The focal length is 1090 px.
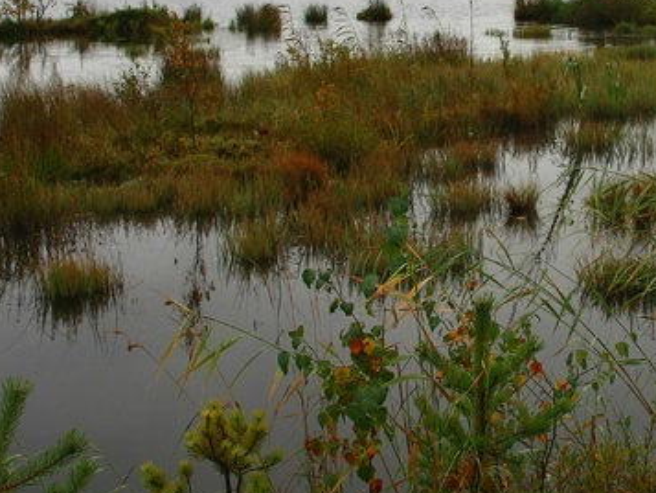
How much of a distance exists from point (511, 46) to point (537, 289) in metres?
17.9

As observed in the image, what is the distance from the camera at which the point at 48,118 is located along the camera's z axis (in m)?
12.2

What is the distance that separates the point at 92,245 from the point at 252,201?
145 cm

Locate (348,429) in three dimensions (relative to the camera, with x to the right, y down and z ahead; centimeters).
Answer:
(10, 77, 471)

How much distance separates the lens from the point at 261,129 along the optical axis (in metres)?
12.3

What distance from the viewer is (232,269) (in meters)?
7.77

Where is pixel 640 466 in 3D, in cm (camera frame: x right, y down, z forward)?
(114, 81, 392)

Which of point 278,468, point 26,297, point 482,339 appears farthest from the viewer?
point 26,297

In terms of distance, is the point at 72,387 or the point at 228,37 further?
the point at 228,37

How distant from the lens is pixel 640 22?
88.8 ft

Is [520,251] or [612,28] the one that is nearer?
[520,251]

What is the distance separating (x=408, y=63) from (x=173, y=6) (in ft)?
72.2

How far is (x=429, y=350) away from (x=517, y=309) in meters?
2.77

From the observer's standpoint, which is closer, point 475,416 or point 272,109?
point 475,416

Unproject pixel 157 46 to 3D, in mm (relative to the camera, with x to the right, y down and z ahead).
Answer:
(-3367, -4020, 22367)

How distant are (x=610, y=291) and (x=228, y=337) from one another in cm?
224

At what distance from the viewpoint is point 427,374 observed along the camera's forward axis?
3.55m

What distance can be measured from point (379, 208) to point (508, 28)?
20.0 metres

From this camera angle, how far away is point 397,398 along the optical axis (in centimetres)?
478

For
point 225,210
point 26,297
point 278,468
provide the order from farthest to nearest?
point 225,210 > point 26,297 > point 278,468

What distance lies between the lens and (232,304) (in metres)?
6.95

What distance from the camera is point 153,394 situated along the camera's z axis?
562cm

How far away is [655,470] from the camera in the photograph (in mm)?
3693
